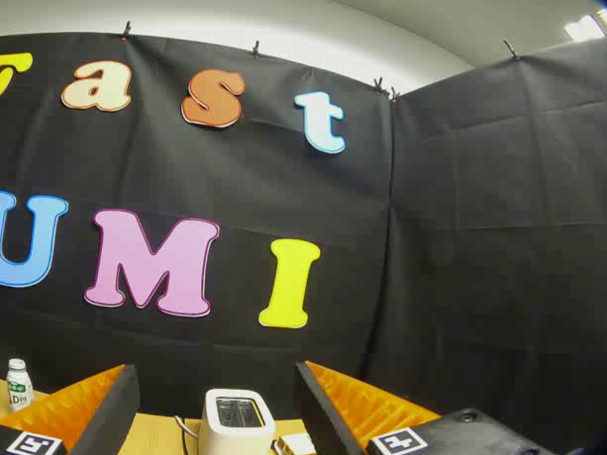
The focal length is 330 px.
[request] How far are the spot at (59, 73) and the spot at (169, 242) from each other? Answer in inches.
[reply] around 33.3 inches
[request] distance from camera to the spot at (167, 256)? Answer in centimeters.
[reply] around 87.9 centimeters
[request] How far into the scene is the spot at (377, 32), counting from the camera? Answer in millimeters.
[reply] around 1954 millimeters
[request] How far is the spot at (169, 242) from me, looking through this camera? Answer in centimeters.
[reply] around 88.9 centimeters
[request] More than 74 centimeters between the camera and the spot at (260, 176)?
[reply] yes
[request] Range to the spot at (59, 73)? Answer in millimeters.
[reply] around 775 millimeters
